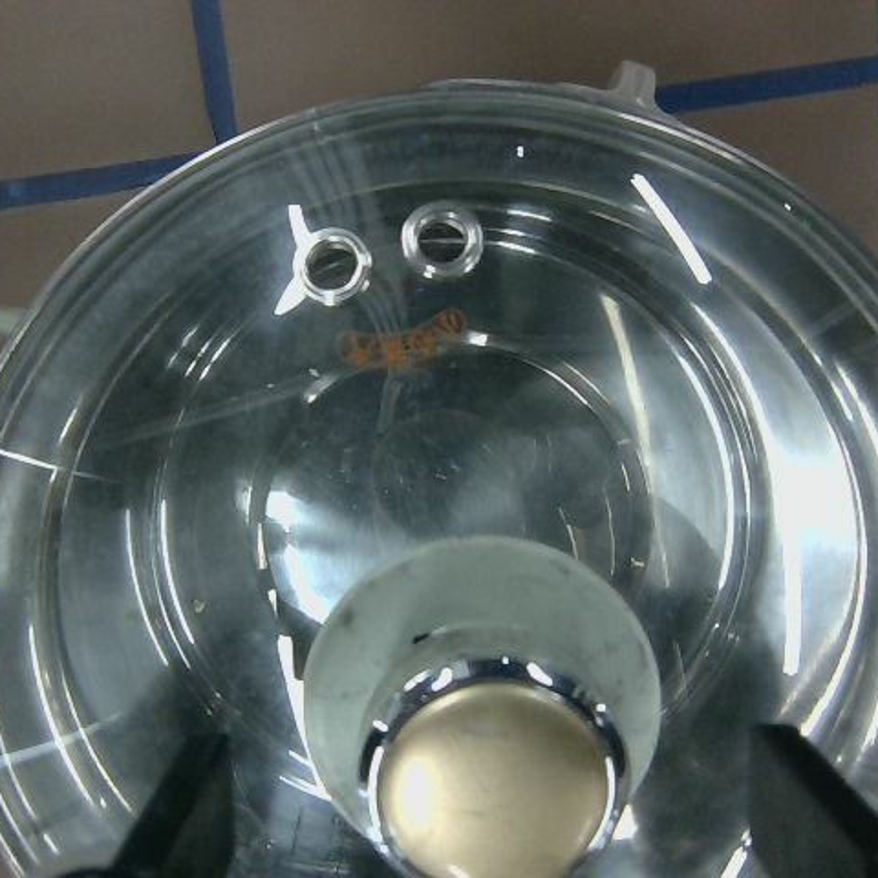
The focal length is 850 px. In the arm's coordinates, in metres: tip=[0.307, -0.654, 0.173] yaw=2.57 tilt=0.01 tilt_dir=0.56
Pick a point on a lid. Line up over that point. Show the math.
Lid: at (728, 465)
Where the gripper would land: (485, 750)
Gap right in the picture: about 0.083 m
Gap up in the picture: about 0.038 m
Picture right, in the arm's axes = (cos(yaw), sin(yaw)) = (cos(2.57), sin(2.57)) = (-0.841, 0.541)
Picture up, in the arm's axes = (-sin(yaw), cos(yaw)) = (-0.541, -0.841)
Move = gap right * picture right + gap up * picture up = 0.083 * (-0.841, 0.541) + 0.038 * (-0.541, -0.841) = (-0.090, 0.013) m
Goal = tip + move = (0.307, -0.654) + (-0.090, 0.013) = (0.217, -0.641) m
Length of the move = sqrt((-0.090)^2 + 0.013^2) = 0.091 m
Lined up already (within 0.02 m)? 0.091 >= 0.02, so no
